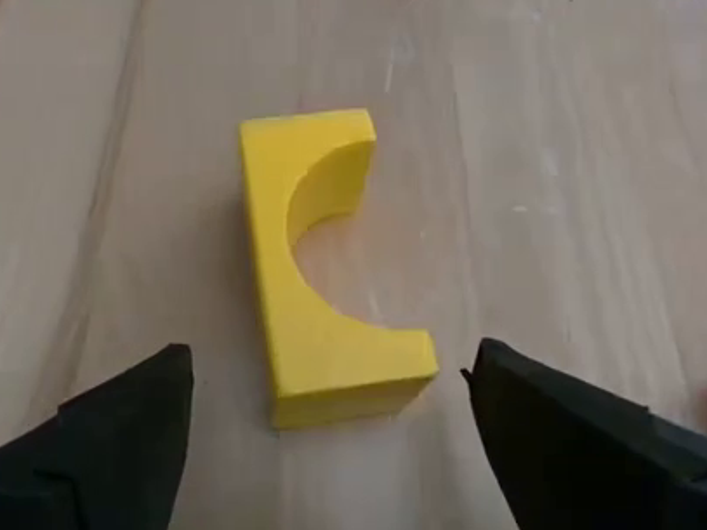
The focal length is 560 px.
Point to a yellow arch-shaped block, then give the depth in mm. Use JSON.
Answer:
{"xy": [320, 350], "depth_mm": 100}

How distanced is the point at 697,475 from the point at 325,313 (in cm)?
5.8

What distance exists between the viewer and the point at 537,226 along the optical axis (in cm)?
15.4

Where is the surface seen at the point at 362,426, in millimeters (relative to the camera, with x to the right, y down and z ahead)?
(1, 35, 124)

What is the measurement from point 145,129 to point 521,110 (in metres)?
0.109

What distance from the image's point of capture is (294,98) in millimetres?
163

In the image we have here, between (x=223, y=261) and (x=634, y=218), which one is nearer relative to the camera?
(x=223, y=261)

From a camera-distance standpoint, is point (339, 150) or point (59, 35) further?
point (59, 35)

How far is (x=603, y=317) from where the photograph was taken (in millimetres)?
144

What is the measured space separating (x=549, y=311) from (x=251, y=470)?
8.0 cm

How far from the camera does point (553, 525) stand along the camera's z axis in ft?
0.275

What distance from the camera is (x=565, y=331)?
14.1 centimetres

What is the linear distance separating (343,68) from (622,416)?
126 mm

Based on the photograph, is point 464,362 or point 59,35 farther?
point 59,35

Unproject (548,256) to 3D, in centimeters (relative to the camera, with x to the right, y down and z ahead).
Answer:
(4.9, -0.2, 15.0)

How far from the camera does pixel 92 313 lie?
126 mm

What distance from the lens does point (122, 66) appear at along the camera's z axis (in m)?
0.161

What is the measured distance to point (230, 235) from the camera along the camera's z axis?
0.140 meters
